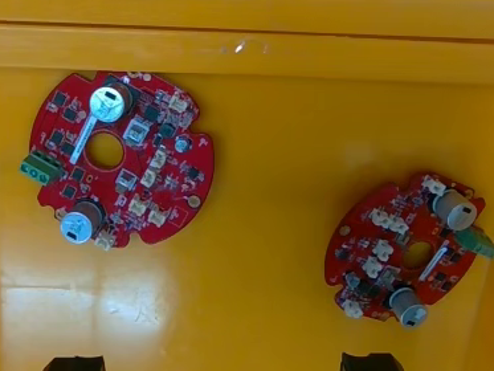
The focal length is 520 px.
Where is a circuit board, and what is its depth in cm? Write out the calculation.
Position in the image: (163, 175)
Endpoints: (42, 104), (200, 206)
Size in pixels = sqrt((200 - 42)^2 + (206 - 104)^2) = 188 px
True size: about 9.1 cm
Distance = focal length * true size / size in pixels = 520 * 9.1 / 188 = 25.2 cm
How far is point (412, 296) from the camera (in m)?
0.283
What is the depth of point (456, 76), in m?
0.191
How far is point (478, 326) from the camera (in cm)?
30.6
